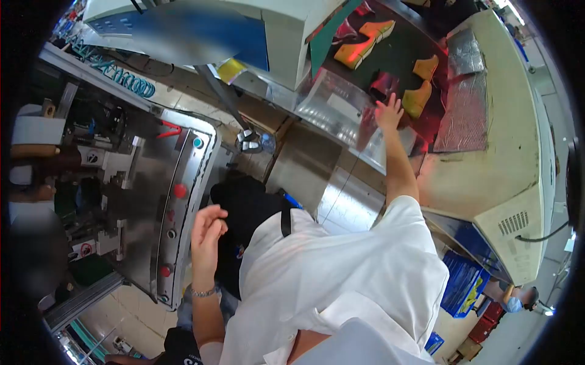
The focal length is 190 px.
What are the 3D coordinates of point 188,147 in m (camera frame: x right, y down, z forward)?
(-0.310, -0.112, 0.475)

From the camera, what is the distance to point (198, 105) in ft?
4.266

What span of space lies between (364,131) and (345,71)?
0.267 meters

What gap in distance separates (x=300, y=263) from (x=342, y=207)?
4.053 ft

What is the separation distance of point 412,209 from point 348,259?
16.0 centimetres

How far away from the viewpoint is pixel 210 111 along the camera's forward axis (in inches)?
50.81

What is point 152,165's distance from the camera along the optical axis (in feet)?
1.490

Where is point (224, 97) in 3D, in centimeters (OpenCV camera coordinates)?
(-30.4, -38.2, 70.8)

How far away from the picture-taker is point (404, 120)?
650 mm

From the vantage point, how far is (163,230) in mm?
459

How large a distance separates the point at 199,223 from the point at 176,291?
1.395 ft

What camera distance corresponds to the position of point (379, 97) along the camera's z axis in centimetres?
60.6

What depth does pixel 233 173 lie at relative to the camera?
3.620 ft

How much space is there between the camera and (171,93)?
1.255 metres

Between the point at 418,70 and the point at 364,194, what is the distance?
1.044m

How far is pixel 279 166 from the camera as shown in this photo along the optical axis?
1291mm

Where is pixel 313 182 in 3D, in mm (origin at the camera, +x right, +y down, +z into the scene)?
(136, -21, 1413)
